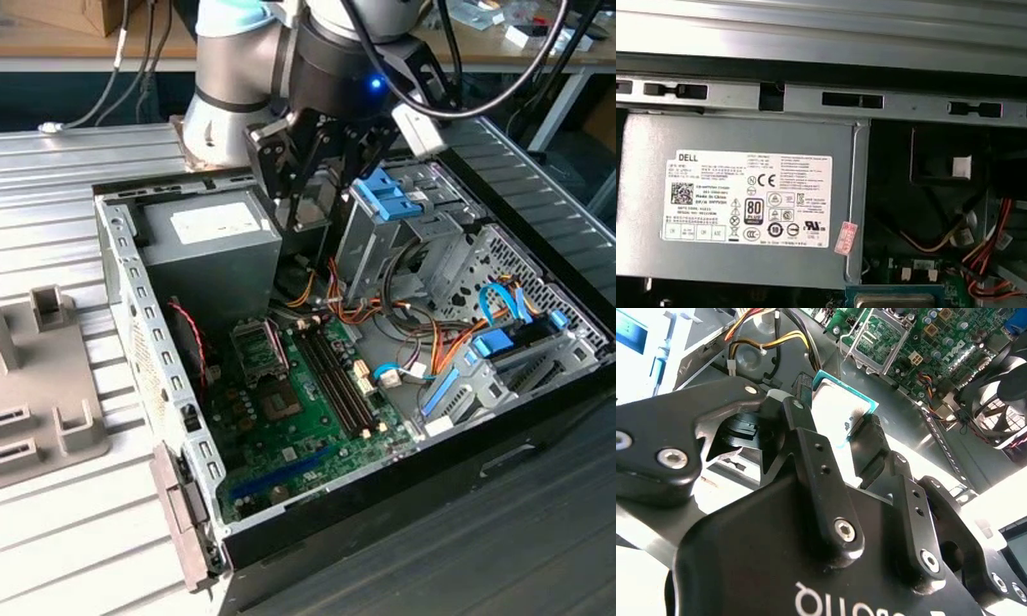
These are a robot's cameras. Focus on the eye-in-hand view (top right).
How wide must the gripper open to fit around the grey power supply near 734,212 in cm? No need to be exact. Digits only.
=> 8
How long would the grey power supply near 734,212 be if I held it up to a ruler in cm? No need to be exact. Digits only.
=> 11
What distance is the grey power supply near 734,212 from the camera at in cm? No need to be exact. Digits only.
=> 19
